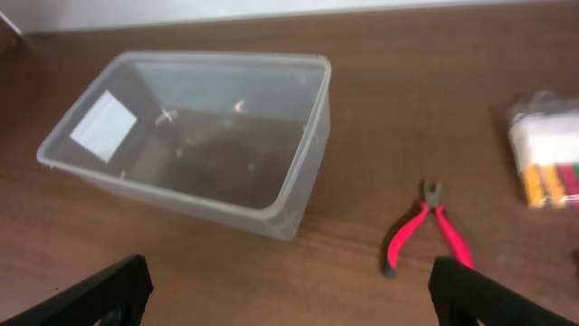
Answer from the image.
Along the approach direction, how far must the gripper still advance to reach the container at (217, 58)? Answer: ~300 mm
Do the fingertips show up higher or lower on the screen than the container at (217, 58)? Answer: lower
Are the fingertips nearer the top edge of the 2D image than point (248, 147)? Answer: no
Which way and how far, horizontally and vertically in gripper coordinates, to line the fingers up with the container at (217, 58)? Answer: 86 mm left, then 38 mm up
